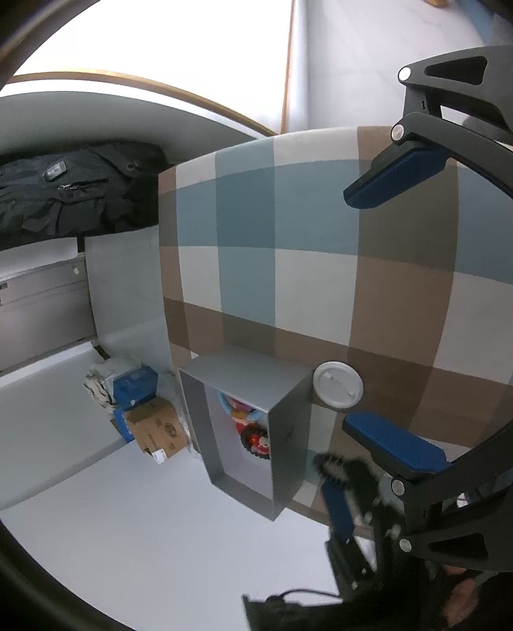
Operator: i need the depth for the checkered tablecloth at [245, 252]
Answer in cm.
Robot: 19.6 cm
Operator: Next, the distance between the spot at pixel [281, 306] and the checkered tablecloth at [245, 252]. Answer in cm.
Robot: 5.4 cm
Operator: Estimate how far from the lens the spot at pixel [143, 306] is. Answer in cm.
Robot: 120.7 cm
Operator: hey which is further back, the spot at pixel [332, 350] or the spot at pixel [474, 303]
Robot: The spot at pixel [332, 350]
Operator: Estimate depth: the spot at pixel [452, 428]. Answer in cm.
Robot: 13.1 cm
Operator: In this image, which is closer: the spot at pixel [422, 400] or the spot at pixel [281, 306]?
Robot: The spot at pixel [422, 400]
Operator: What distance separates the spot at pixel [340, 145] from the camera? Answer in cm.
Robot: 12.8 cm
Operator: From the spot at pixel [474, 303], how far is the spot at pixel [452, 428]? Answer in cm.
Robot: 9.7 cm
